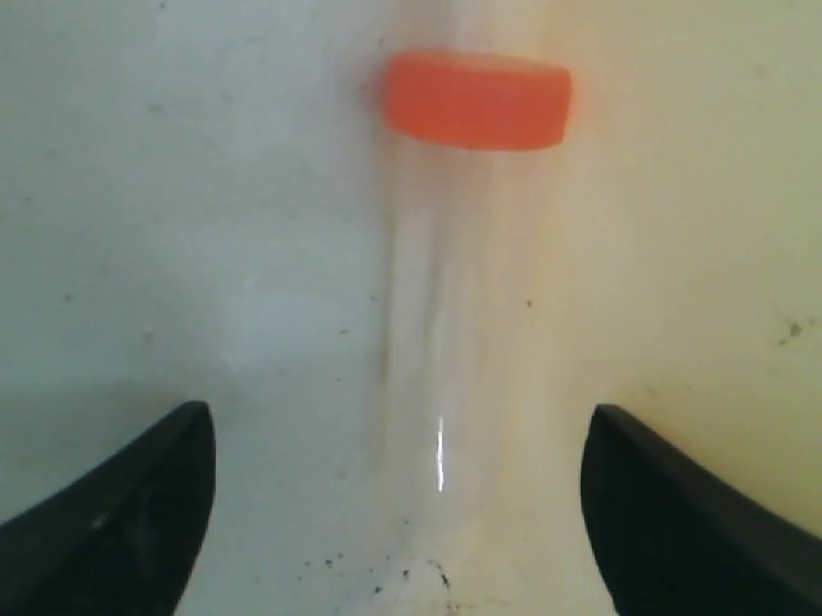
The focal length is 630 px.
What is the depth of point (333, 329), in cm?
14.0
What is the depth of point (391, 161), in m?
0.130
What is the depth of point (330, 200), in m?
0.129
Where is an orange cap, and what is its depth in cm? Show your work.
Pixel: (478, 102)
Endpoints: (385, 93), (568, 109)
Apparent span = √((568 − 385)² + (109 − 93)²) = 184 px
Actual span ≈ 3.5 cm
Depth = focal length × actual span / apparent span = 630 × 3.5 / 184 = 12.0 cm
